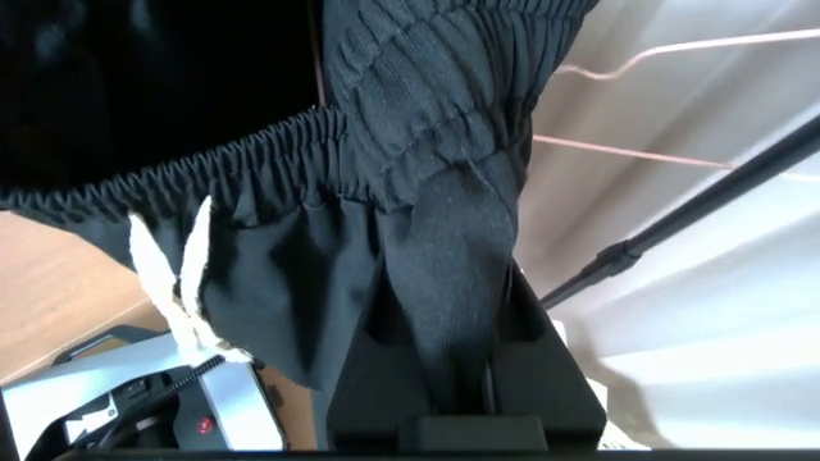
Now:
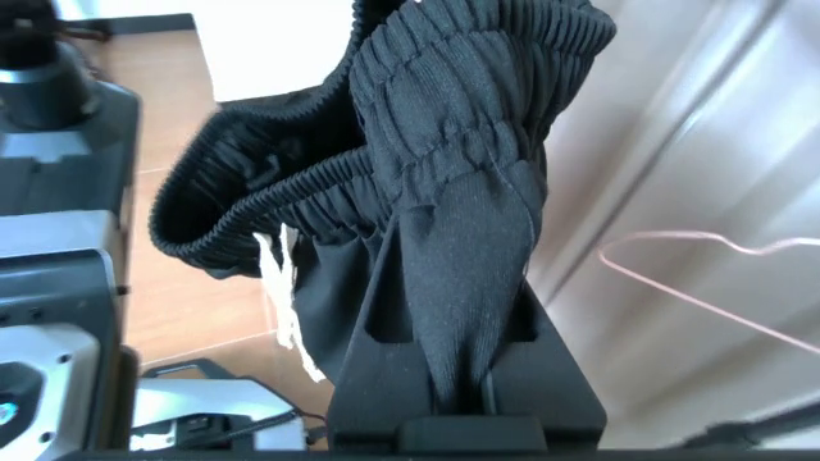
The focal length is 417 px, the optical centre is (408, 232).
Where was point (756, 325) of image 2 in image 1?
[635, 147]
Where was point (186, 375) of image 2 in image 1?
[105, 347]
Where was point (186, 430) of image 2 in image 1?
[125, 398]
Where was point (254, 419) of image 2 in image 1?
[194, 366]
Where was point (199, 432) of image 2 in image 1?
[140, 395]
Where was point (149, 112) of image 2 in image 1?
out of view
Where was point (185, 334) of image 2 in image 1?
[93, 306]
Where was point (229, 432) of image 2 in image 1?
[172, 385]
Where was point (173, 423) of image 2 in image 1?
[109, 396]
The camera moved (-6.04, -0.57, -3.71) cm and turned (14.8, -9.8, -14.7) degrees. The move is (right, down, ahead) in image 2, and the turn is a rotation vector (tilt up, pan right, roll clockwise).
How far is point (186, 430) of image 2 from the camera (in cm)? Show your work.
Same point in image 1: (125, 398)
Lens distortion: small
With the camera's turn undone = (125, 398) rotated by (-14.8, 9.8, 14.7) degrees = (148, 437)
Disparity in x = 148 − 186 = -38 px
Pixels from centre = 148 − 408 = -260 px
Depth = (focal length × move right − pixels from centre × move ahead) / disparity = (417 × (-6.04) − (-260) × (-3.71)) / (-38) = (-2518.68 − 964.6) / (-38) = -3483.28 / (-38) = 91.7 cm
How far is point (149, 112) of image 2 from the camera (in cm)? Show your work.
Same point in image 1: out of view, so can't triangulate
Estimated depth ≈ 179.1 cm
